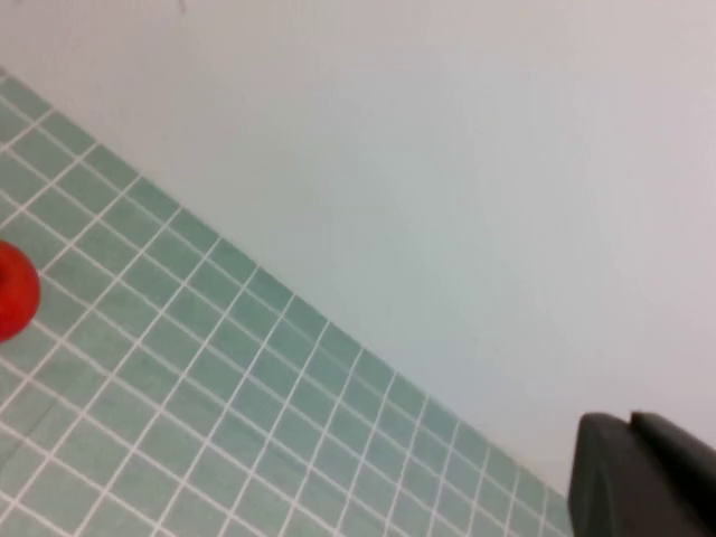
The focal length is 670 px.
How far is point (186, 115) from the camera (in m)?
0.614
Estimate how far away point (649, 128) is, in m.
0.489
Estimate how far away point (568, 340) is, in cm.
65.3
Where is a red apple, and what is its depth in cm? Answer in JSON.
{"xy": [18, 274], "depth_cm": 48.0}
